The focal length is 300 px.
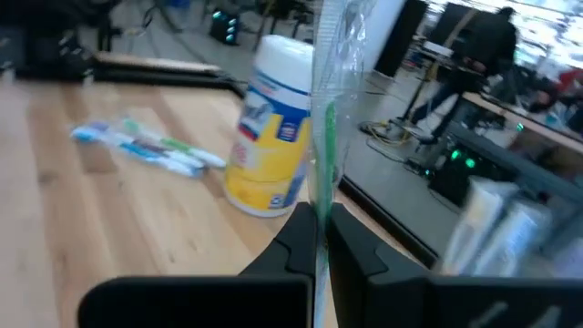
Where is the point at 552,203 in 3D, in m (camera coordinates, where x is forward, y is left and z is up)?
(2.704, -2.404, -0.351)

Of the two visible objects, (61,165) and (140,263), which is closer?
(140,263)

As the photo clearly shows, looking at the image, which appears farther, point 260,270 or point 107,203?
point 107,203

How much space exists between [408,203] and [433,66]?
1.829 metres

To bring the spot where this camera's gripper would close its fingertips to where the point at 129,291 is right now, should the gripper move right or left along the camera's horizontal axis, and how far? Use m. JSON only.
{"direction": "left", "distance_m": 0.030}

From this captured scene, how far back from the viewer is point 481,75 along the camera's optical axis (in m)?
3.005

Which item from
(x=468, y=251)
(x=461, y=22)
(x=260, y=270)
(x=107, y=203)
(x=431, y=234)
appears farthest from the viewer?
(x=461, y=22)

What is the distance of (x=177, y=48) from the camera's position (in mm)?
3906

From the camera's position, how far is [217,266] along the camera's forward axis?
0.312m

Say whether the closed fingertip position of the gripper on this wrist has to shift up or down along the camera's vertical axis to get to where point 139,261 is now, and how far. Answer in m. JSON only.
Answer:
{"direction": "down", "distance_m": 0.076}

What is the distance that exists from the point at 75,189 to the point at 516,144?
341.6cm

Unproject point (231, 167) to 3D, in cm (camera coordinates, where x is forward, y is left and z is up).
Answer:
(38.7, 7.8, -0.2)

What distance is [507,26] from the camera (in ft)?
9.268

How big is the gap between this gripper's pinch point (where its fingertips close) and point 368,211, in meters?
0.400

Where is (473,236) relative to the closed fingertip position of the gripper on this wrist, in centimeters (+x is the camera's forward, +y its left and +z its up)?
(12.1, -13.2, -3.7)

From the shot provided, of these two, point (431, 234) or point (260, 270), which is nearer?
point (260, 270)

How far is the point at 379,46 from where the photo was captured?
20.161 feet

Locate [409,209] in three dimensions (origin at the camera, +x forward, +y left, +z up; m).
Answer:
(2.364, -0.945, -0.349)

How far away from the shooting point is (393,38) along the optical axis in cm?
610.8

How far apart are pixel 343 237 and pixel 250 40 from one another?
6038 millimetres

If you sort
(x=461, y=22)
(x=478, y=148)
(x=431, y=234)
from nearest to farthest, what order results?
1. (x=431, y=234)
2. (x=478, y=148)
3. (x=461, y=22)

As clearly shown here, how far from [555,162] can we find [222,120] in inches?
124.60

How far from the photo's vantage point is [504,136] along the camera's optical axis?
2888mm

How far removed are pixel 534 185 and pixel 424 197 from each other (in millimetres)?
859

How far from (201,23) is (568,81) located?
17.952 feet

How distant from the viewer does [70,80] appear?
53.5 cm

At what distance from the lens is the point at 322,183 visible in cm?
9.9
